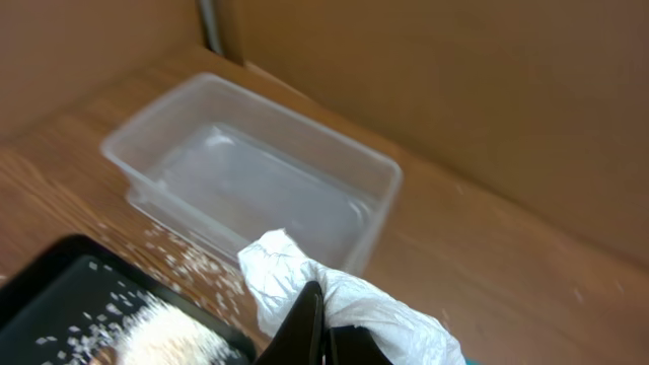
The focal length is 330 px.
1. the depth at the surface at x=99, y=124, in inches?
It's about 21.1in away.
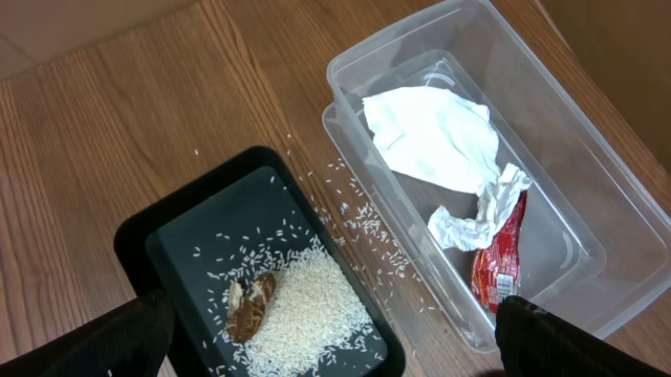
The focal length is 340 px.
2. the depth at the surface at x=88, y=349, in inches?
It's about 2.5in away.
